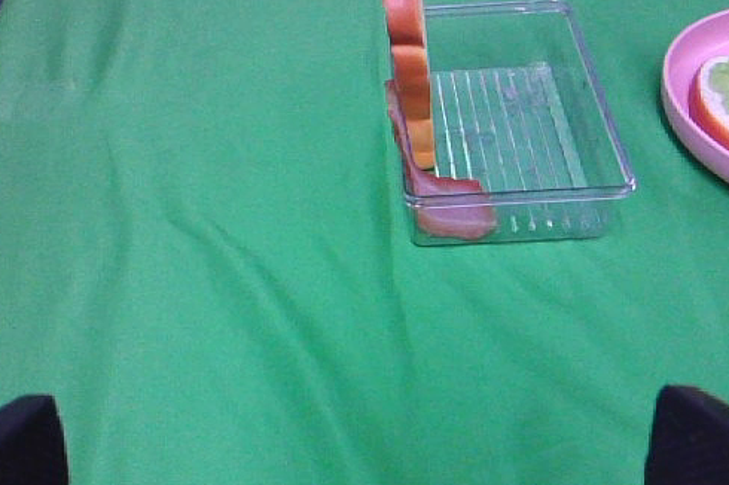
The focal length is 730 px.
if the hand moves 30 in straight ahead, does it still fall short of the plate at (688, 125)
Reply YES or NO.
NO.
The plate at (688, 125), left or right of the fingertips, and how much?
0.221 m right.
